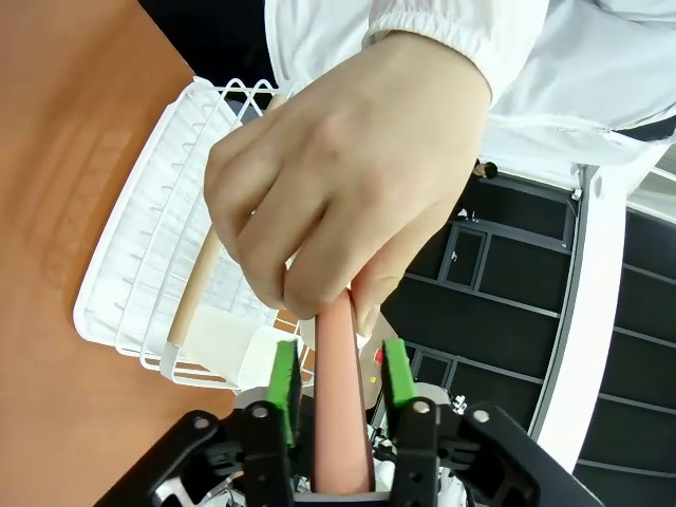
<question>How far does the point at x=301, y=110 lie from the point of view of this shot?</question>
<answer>15.8 cm</answer>
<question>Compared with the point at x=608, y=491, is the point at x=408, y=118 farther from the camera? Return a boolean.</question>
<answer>false</answer>
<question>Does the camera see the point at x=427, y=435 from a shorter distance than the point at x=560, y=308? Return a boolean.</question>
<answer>true</answer>
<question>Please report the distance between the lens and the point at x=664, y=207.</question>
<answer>416.1 cm</answer>
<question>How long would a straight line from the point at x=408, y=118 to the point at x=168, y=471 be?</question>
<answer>15.3 cm</answer>
